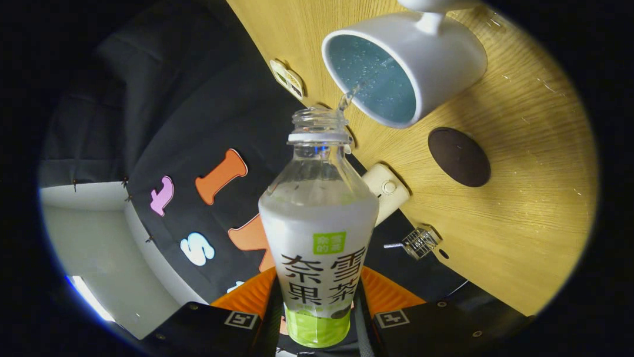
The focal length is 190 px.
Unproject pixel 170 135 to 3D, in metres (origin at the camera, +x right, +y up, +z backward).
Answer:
(-0.817, 0.287, -0.821)

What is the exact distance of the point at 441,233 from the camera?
38.4 cm

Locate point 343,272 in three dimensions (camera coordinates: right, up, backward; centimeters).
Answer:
(1.3, -5.3, -8.4)

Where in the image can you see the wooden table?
(525,201)

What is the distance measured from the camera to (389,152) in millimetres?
350

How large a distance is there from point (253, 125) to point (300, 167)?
0.77 m

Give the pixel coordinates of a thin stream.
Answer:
[349, 96]

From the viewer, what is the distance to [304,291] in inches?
3.40

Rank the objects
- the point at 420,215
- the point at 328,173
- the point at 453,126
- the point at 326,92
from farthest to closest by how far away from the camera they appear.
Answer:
1. the point at 420,215
2. the point at 326,92
3. the point at 453,126
4. the point at 328,173

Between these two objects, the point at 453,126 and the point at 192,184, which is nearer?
the point at 453,126

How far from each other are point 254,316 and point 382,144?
1.168ft

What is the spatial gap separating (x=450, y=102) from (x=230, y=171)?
2.654 feet

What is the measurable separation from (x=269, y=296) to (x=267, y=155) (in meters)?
0.71

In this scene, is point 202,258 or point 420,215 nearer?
point 420,215

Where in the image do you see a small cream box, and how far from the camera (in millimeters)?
(387, 191), 379 millimeters

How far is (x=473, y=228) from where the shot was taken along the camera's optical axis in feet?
0.75

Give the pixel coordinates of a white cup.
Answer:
(407, 60)

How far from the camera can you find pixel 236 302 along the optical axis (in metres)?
0.08

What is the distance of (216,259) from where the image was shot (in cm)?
77.7

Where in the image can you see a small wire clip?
(419,241)

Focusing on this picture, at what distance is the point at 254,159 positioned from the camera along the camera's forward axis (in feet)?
2.49

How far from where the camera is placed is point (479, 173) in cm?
15.1

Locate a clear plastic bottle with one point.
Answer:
(318, 231)
